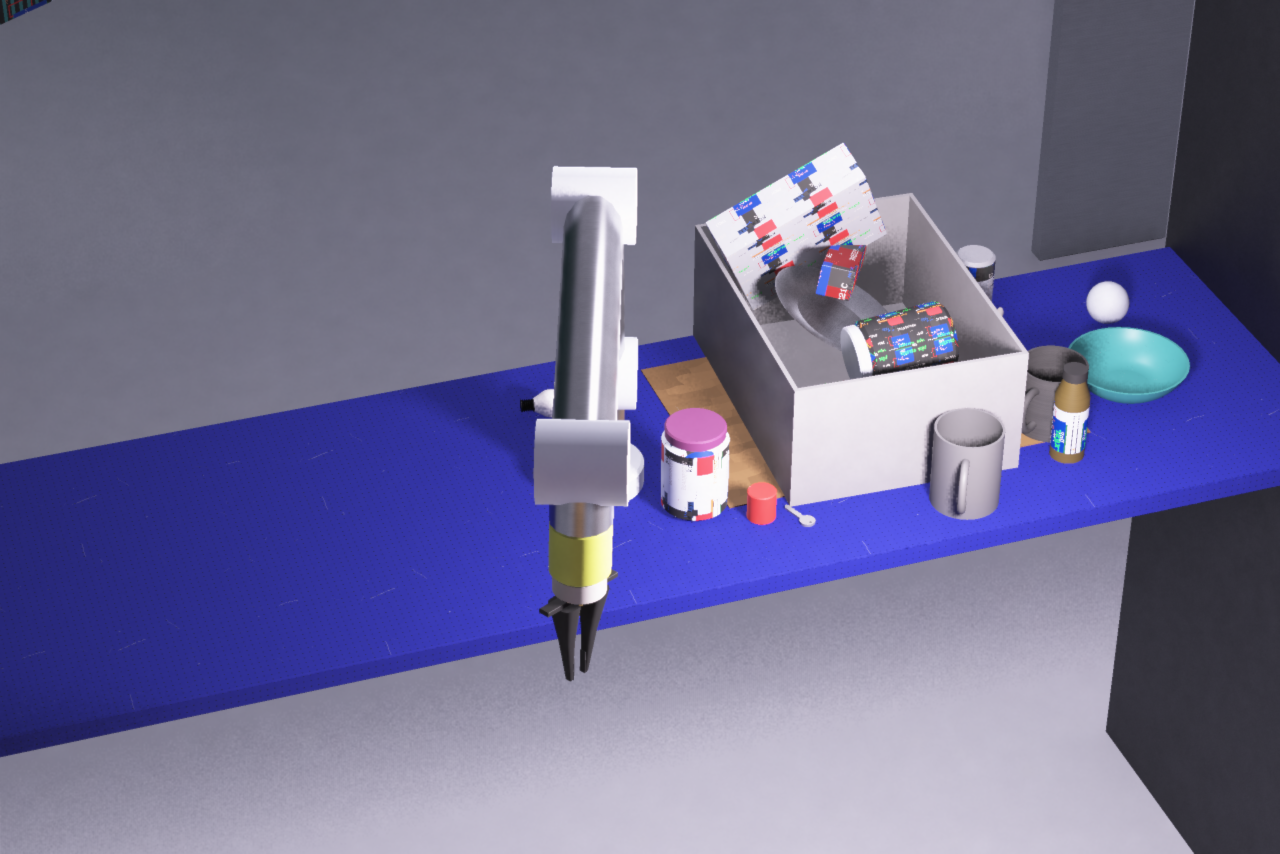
Of the bowl seen at [1131, 364] and pixel [943, 224], the shallower in depth is the bowl seen at [1131, 364].
Of pixel [740, 187] and the box seen at [796, 223], the shallower in depth is the box seen at [796, 223].
Of the jar seen at [694, 464] and pixel [28, 282], the shallower in depth is the jar seen at [694, 464].
Of pixel [858, 819] and the key seen at [802, 519], the shallower in depth is the key seen at [802, 519].
